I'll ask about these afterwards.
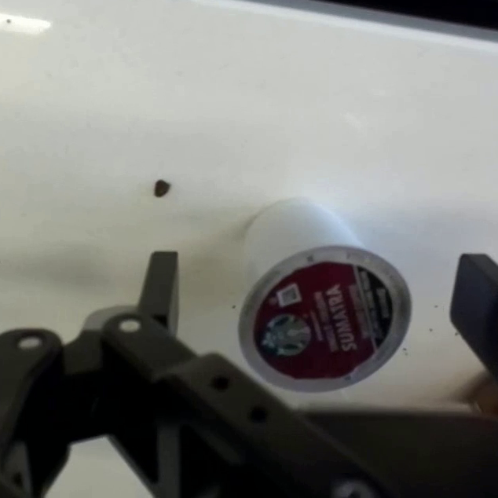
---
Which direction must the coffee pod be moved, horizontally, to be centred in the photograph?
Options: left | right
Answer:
left
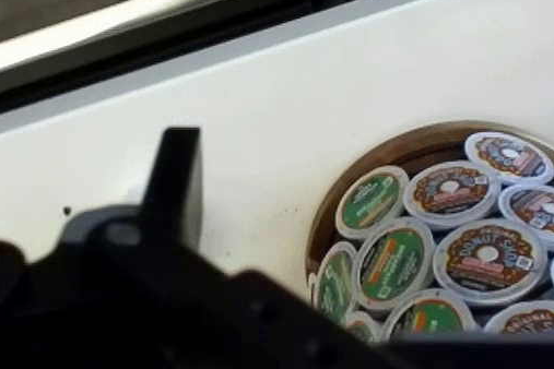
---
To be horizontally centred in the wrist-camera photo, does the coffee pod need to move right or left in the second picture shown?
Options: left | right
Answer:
left
